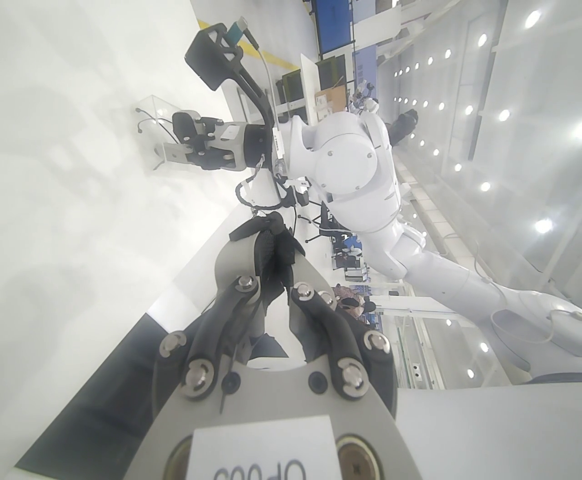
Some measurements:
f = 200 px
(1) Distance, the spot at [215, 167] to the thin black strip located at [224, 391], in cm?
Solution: approximately 27.4 cm
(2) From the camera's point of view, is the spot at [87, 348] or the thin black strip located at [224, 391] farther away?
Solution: the spot at [87, 348]
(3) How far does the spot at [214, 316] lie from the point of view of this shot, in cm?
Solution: approximately 7.7 cm
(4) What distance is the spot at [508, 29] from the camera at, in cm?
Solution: approximately 371.6 cm
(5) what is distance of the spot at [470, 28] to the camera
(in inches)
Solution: approximately 170.4 in
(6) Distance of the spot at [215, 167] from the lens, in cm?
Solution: approximately 28.1 cm
